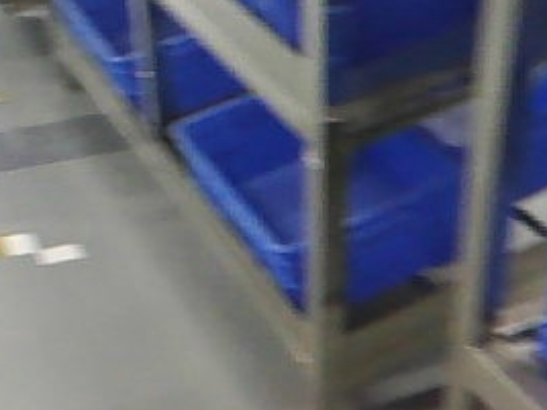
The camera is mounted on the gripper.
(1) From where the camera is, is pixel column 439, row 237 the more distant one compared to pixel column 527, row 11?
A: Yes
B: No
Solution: A
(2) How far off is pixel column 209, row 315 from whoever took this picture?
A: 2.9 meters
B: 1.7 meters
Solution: B
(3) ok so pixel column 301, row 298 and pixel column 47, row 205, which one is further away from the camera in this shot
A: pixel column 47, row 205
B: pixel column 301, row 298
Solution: A
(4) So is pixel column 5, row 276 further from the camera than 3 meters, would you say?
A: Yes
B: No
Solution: B
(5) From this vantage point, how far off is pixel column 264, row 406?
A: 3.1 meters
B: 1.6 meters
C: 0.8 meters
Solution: B
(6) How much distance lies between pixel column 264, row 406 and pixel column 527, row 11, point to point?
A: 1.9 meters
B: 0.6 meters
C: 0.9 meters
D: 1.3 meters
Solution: C
